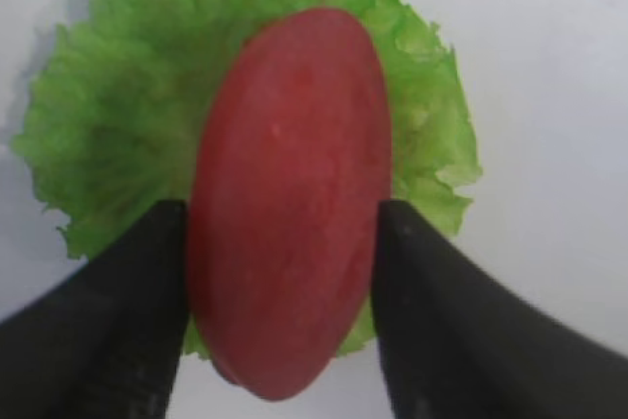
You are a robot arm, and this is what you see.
From the wrist cam's point of view, where is the round red slice relative to the gripper's aim, horizontally and vertically in cm? 0.1cm right; 1.9cm up
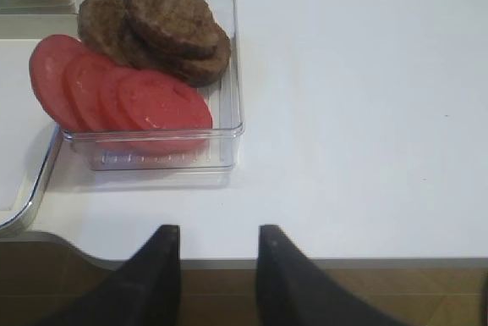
From the wrist cam's point of view, where is the round red slice at <54, 51> relative to the gripper's aim, horizontally and vertically in cm? 12.0cm left; 3.7cm up
